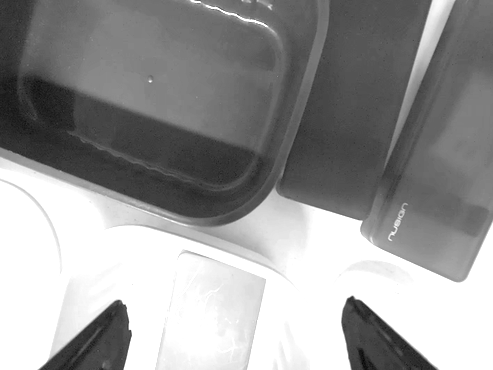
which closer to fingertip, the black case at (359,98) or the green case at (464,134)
black case
